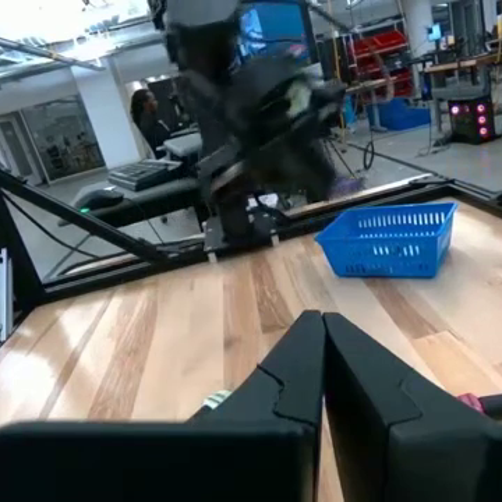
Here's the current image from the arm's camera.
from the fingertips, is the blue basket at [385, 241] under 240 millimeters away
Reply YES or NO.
NO.
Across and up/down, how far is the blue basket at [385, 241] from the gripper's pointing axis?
Right by 109 millimeters / down by 117 millimeters.
